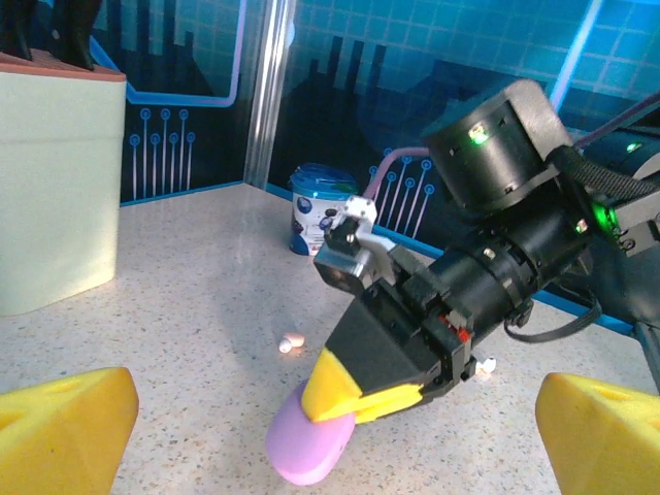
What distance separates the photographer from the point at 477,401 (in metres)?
0.366

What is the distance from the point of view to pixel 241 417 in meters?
0.296

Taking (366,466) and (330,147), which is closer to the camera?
(366,466)

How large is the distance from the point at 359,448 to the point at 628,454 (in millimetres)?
256

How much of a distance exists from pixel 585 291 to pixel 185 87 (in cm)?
71.9

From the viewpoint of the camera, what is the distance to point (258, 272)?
49.6 cm

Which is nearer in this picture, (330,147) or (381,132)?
(381,132)

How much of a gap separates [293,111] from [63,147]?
0.539 m

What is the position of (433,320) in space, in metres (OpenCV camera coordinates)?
(0.055, 0.039, 0.212)

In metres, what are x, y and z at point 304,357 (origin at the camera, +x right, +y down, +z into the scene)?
(-0.023, 0.102, 0.371)

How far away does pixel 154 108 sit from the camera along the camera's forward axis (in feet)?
2.029

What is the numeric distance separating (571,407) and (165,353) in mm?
325

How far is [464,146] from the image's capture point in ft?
0.737

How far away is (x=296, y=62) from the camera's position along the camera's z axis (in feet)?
2.524

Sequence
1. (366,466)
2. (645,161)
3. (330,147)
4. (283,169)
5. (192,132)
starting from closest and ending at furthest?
(645,161)
(366,466)
(192,132)
(330,147)
(283,169)

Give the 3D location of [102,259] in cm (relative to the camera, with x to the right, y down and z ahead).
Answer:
(-22.4, 1.2, 39.3)

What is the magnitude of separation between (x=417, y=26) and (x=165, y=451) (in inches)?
26.65

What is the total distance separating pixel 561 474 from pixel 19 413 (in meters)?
0.104

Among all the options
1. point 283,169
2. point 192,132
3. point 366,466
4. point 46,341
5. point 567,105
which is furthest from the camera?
point 283,169

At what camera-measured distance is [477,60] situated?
2.036 feet

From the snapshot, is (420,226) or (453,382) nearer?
(453,382)

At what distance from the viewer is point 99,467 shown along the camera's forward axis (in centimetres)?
8.0

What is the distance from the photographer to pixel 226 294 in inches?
17.26
